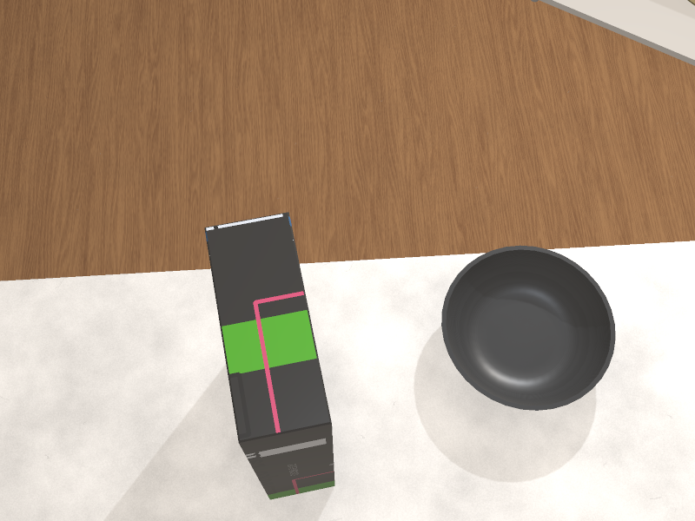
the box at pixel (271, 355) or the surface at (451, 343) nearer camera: box at pixel (271, 355)
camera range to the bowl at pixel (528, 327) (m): 0.572
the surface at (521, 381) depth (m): 0.557
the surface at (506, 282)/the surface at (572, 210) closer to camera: surface at (506, 282)
